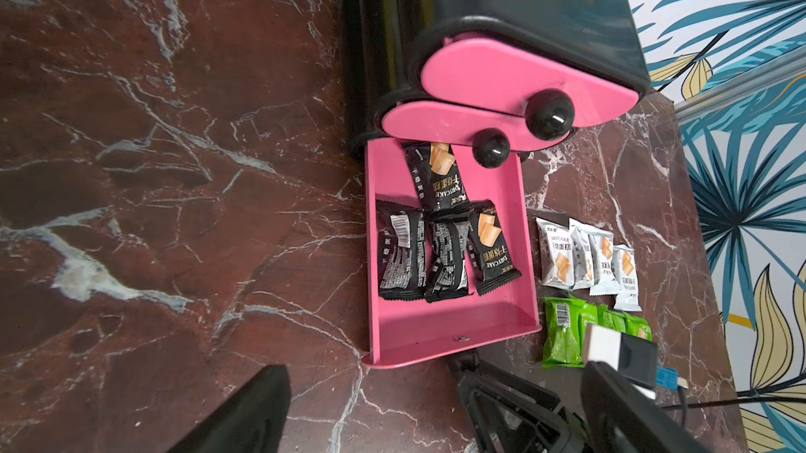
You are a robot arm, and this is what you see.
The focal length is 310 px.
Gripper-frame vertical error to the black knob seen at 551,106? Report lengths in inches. 2.0 inches up
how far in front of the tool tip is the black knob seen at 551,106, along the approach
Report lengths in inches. 5.3 inches
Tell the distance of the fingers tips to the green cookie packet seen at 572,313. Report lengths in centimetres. 30.8 centimetres
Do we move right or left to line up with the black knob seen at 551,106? right
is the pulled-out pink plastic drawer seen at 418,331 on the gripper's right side no
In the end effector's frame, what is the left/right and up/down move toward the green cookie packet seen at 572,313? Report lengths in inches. 6.2 inches right, then 7.0 inches down
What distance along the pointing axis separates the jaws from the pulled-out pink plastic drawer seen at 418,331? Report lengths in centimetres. 13.3 centimetres
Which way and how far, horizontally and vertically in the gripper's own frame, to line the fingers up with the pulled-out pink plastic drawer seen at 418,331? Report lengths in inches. 0.5 inches left, then 5.2 inches down
